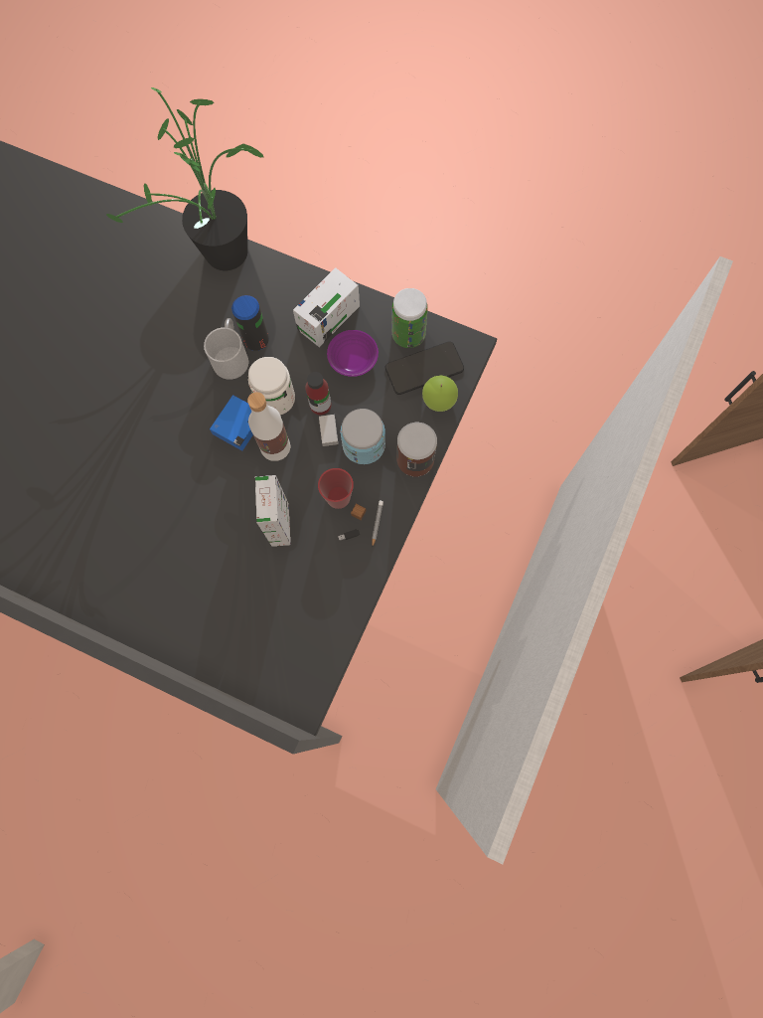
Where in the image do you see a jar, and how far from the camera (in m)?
[363, 436], 1.474 m

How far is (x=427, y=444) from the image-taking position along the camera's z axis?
4.767ft

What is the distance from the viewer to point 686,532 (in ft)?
7.26

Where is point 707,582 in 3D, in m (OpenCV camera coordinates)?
(0.901, 0.202, 2.173)

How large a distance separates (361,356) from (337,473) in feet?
0.93

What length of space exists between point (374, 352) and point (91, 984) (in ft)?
5.46

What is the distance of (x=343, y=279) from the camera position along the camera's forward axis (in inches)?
62.21

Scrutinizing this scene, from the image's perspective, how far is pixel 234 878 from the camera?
198.4 cm

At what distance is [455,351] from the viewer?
5.301 ft

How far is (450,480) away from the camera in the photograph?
7.419ft

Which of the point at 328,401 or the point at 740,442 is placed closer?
the point at 328,401

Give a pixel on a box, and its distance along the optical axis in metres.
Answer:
(233, 424), 1.554 metres

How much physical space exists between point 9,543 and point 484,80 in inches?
84.85

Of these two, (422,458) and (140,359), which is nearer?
(422,458)

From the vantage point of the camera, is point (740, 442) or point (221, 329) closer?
point (221, 329)

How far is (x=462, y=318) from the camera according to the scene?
2401 mm

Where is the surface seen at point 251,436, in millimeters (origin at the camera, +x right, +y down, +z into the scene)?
(-260, -144, 1578)

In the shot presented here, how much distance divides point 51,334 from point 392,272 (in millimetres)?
1142

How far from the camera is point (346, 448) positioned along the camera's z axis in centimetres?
151.0
